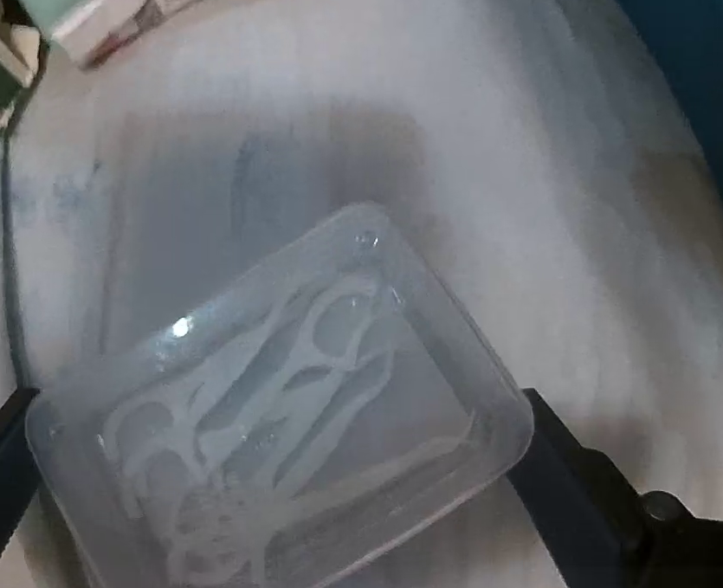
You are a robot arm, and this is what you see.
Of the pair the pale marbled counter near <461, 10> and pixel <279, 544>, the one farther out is the pale marbled counter near <461, 10>.
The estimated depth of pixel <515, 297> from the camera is 128 millimetres.
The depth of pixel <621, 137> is 141 millimetres.
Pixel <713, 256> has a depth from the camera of 133 millimetres.
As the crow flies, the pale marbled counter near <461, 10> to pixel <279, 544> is 156 millimetres.
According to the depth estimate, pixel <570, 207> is 134 millimetres from the camera.
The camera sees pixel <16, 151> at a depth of 131 millimetres.
